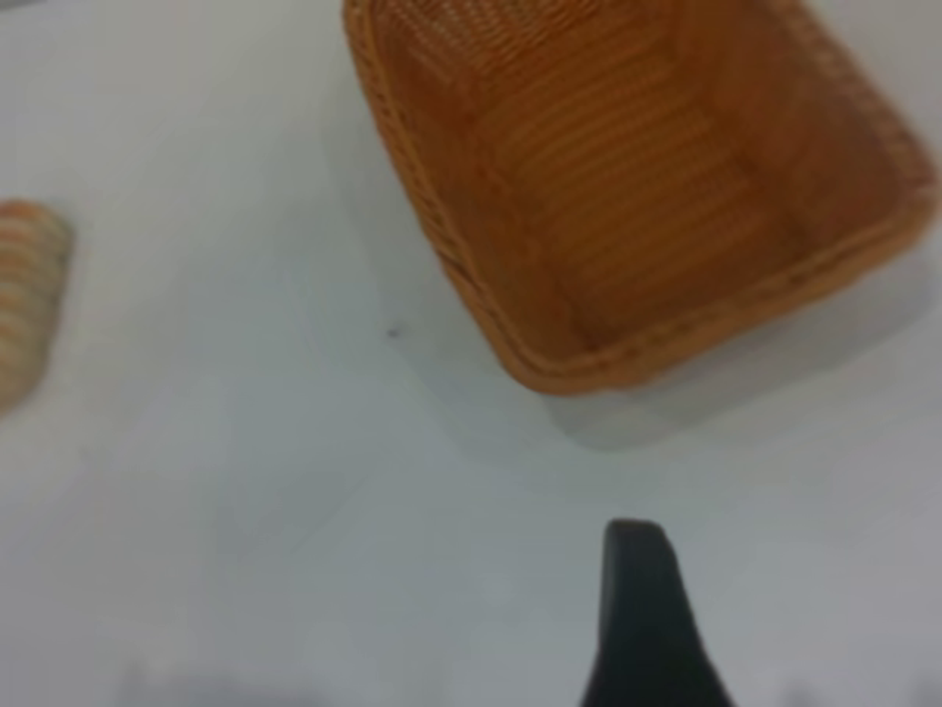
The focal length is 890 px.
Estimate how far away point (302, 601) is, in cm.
48.6
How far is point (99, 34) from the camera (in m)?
0.732
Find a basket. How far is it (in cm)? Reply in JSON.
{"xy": [642, 177], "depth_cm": 50.1}
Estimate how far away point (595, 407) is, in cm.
47.1
